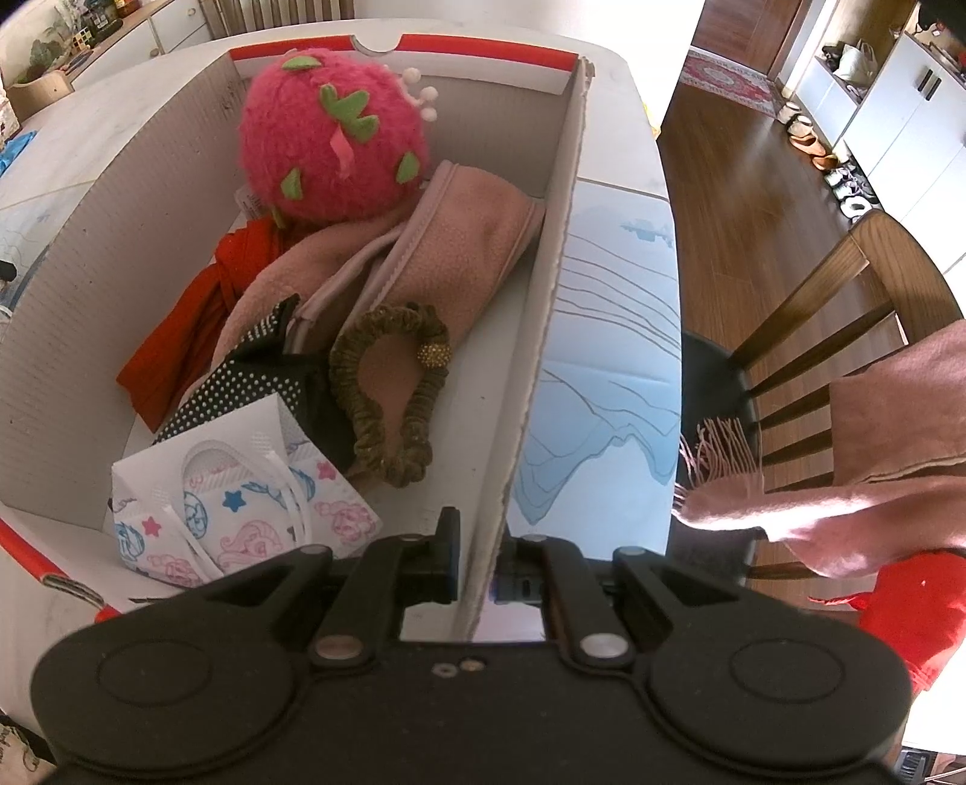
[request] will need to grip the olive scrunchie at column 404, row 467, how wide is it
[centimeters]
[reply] 4.5 cm
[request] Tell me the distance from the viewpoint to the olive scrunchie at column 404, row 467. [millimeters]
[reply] 177 mm
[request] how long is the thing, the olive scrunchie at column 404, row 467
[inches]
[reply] 2.5 in
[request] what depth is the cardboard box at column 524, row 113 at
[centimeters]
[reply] 19.4 cm
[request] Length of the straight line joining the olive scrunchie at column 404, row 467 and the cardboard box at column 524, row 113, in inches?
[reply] 7.2 in
